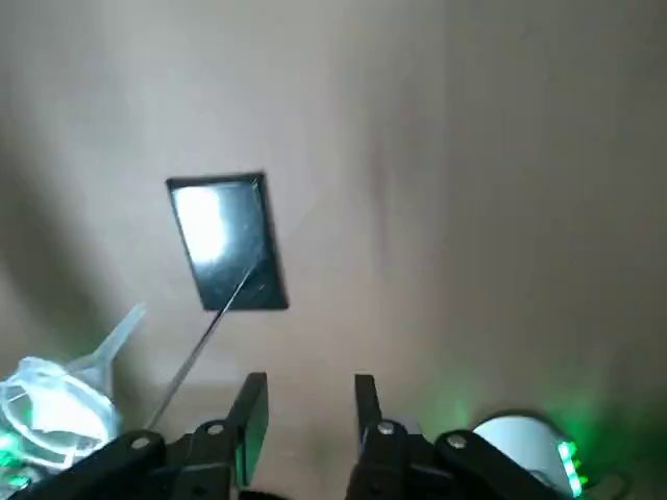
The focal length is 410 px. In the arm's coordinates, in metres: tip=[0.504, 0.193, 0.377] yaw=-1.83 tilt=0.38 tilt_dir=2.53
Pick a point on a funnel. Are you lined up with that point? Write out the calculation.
Funnel: pixel (55, 405)
Spot straight below the gripper: (371, 156)
Gap right in the picture ≈ -0.168 m
Gap up in the picture ≈ -0.073 m
Picture right, in the arm's axes = (cos(yaw), sin(yaw)) = (cos(-1.83), sin(-1.83)) = (-0.256, -0.967)
Picture up, in the arm's axes = (-sin(yaw), cos(yaw)) = (0.967, -0.256)
Move = gap right × picture right + gap up × picture up = -0.168 × (-0.256, -0.967) + (-0.073) × (0.967, -0.256) = (-0.028, 0.181) m
Goal = tip + move = (0.504, 0.193) + (-0.028, 0.181) = (0.476, 0.374) m
Length of the move = √((-0.028)² + 0.181²) = 0.183 m
Lined up (within 0.02 m)? 0.183 ≥ 0.02, so no
